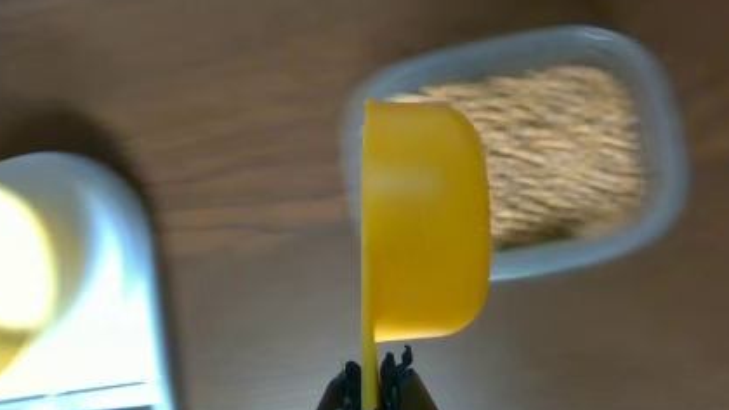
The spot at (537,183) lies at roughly 29.8cm from the camera.
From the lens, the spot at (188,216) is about 38.5cm away.
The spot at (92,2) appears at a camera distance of 40.5cm.
